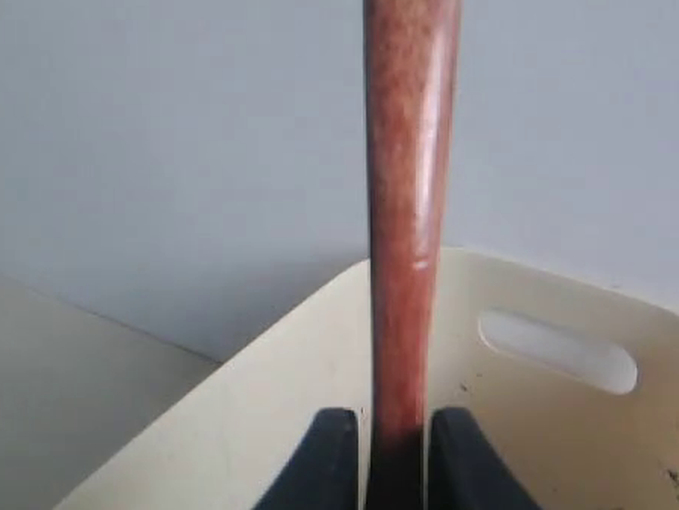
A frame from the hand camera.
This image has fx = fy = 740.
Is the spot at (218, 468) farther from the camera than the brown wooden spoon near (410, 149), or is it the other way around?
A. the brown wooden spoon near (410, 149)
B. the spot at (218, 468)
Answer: B
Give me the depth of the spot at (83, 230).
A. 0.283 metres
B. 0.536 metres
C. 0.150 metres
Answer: B
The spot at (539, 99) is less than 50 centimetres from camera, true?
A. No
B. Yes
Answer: B
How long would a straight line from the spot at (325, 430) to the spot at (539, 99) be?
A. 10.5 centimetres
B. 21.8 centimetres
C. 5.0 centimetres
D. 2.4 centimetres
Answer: B
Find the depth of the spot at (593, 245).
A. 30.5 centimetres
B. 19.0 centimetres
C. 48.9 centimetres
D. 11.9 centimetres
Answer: A
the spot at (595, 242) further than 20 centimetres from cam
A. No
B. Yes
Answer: B
